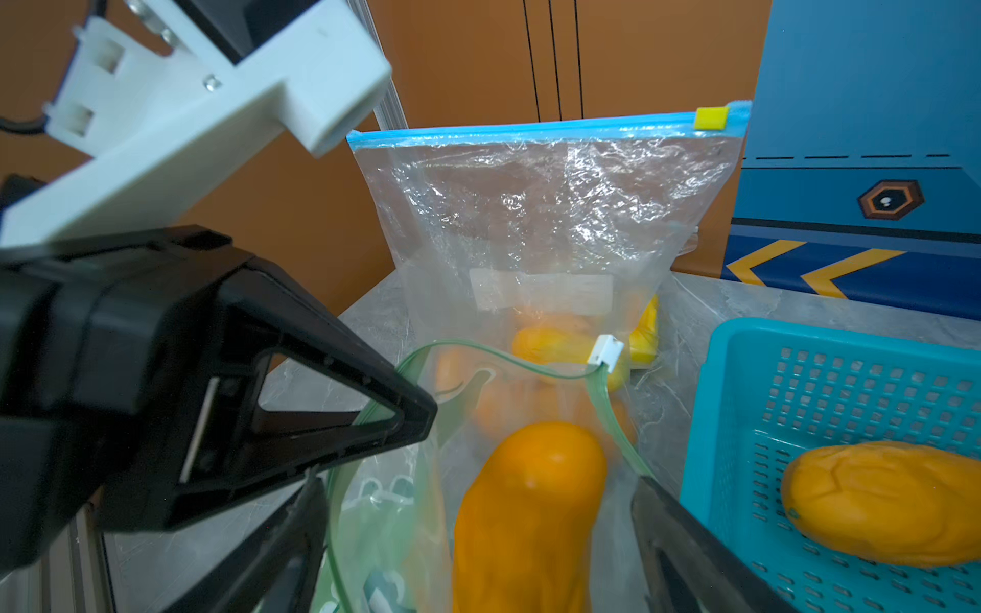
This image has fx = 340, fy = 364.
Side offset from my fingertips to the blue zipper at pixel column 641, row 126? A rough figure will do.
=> 9 centimeters to the right or so.
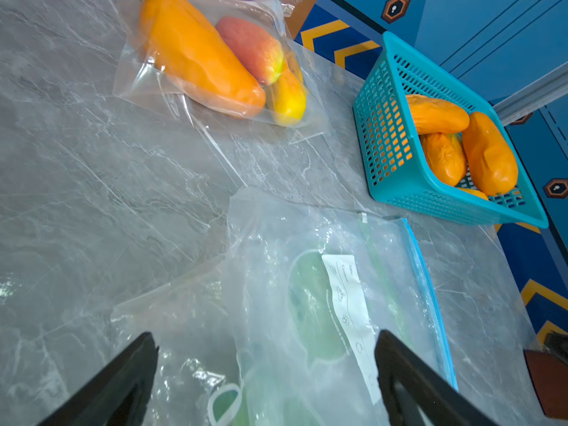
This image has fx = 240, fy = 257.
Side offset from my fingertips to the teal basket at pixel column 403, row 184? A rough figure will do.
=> 18 centimeters to the right or so.
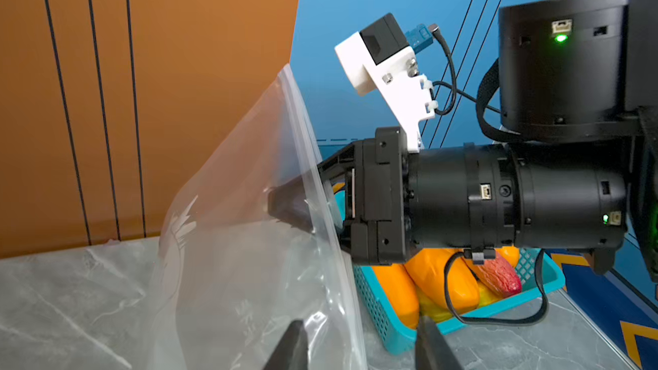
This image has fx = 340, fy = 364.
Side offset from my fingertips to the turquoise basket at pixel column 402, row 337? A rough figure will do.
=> 5 centimeters to the right or so.
